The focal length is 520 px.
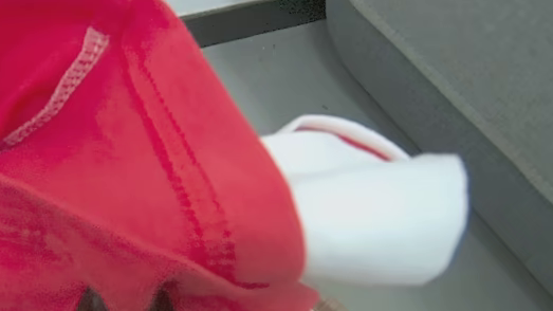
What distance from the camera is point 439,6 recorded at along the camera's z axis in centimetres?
47.0

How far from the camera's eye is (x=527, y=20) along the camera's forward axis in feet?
1.40

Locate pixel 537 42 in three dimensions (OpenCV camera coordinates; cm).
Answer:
(17.6, -7.6, 42.5)

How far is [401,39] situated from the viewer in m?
0.50

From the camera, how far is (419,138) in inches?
21.31

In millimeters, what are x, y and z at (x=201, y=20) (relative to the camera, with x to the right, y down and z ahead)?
(-82, -146, 580)

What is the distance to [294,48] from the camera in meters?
0.66

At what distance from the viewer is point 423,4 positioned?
0.48m

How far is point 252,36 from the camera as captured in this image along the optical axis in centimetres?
65.0

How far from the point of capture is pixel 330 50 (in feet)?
2.19

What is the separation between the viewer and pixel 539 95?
433mm

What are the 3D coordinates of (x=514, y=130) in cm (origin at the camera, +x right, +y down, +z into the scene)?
(17.5, -1.6, 45.3)
